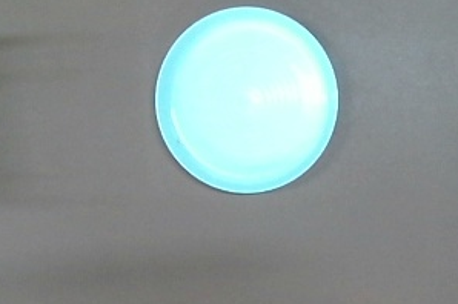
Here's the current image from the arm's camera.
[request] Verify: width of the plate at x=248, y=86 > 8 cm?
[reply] Yes
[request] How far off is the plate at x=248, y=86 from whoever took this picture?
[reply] Its depth is about 61.2 cm.
